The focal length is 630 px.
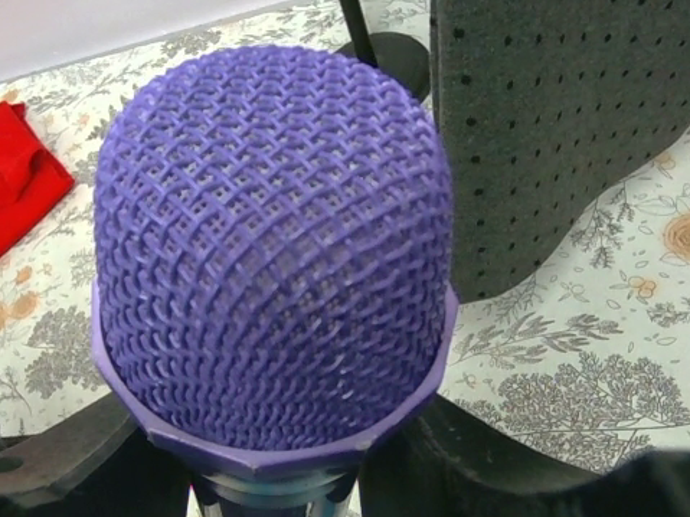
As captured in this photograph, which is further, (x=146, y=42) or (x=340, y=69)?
(x=146, y=42)

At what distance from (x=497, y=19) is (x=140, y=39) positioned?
0.644 meters

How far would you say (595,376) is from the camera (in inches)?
16.41

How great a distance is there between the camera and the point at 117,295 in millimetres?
72

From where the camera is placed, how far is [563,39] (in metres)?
0.290

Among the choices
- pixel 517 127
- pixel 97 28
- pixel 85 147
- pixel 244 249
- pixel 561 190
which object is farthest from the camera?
pixel 97 28

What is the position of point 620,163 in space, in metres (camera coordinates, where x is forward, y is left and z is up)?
(0.411, -0.170, 0.059)

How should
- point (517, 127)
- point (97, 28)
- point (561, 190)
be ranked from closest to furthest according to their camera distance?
1. point (517, 127)
2. point (561, 190)
3. point (97, 28)

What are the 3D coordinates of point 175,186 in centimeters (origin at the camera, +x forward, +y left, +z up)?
(6.5, 1.8, 0.8)

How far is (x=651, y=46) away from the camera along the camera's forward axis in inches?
13.63

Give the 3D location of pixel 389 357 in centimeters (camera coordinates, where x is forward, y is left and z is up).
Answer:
(7.3, -0.5, -1.2)

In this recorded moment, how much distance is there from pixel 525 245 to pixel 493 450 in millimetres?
296

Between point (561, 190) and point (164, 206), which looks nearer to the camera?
point (164, 206)

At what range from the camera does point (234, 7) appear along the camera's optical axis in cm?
73.7

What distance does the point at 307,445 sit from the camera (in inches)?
3.01

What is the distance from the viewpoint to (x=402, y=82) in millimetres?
575

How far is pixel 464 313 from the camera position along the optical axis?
46.3 centimetres

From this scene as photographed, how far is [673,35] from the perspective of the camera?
1.147ft

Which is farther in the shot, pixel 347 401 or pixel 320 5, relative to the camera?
pixel 320 5

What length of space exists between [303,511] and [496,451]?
0.132ft

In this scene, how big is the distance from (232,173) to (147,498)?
0.051 meters

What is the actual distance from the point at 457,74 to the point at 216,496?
21.1cm
